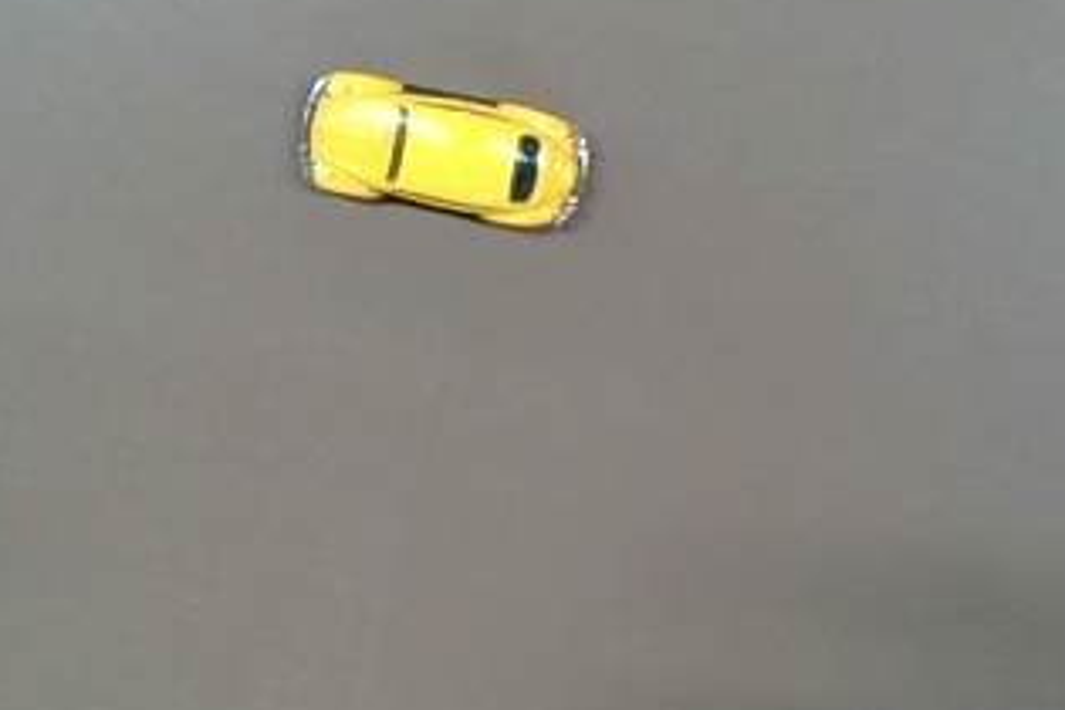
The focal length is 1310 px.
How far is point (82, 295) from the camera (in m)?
0.55
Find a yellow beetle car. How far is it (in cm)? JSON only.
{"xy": [488, 160], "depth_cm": 49.9}
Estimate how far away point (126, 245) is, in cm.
54.7
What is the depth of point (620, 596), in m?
0.56
